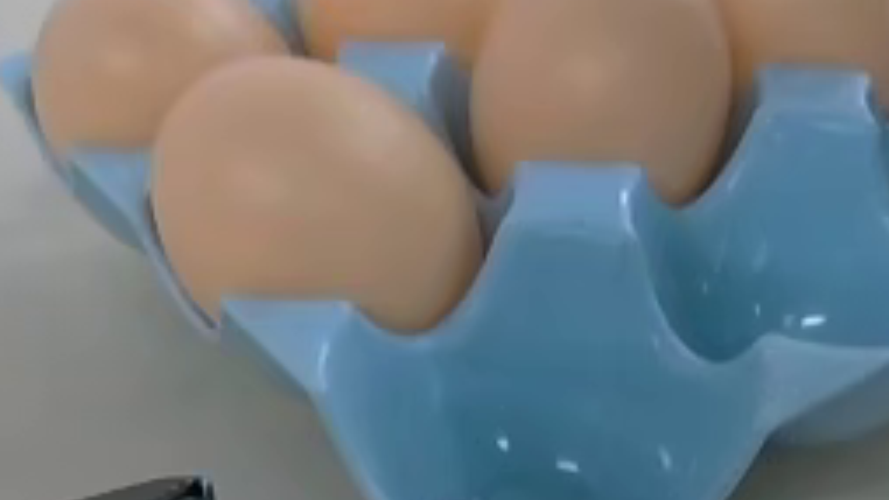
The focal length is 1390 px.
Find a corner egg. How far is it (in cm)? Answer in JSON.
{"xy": [299, 187], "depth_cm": 17.0}
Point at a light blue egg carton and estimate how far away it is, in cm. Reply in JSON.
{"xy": [558, 438], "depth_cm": 17.7}
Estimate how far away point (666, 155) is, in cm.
19.7
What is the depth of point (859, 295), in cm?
19.7
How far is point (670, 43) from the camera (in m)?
0.196
